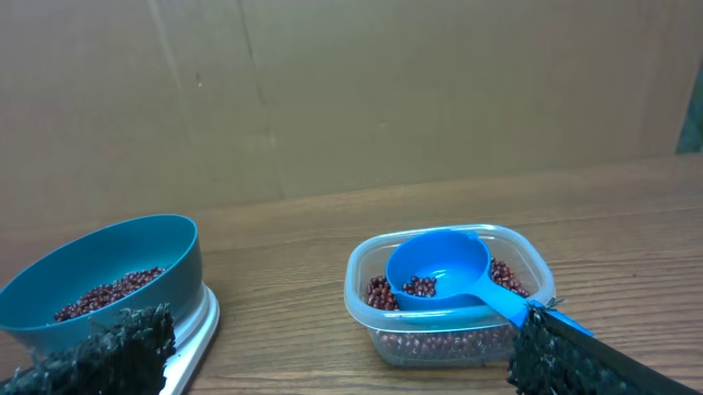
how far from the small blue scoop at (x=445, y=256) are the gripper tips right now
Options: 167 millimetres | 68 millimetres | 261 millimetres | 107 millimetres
261 millimetres
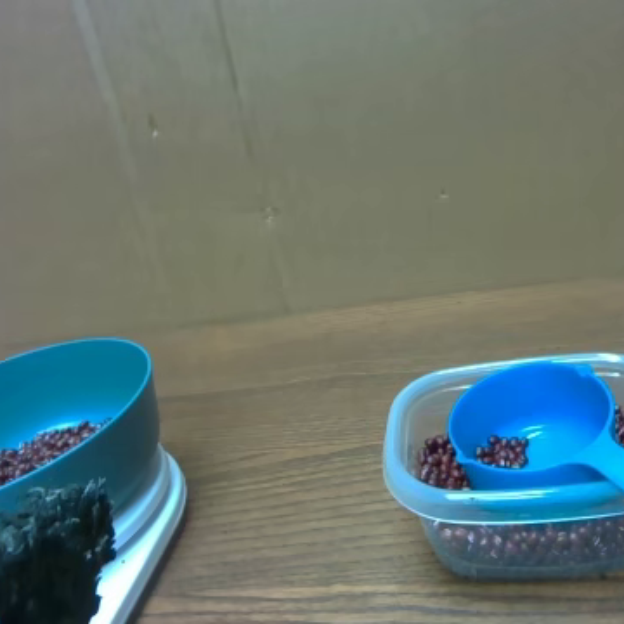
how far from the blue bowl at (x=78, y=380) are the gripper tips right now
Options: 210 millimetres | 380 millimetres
380 millimetres
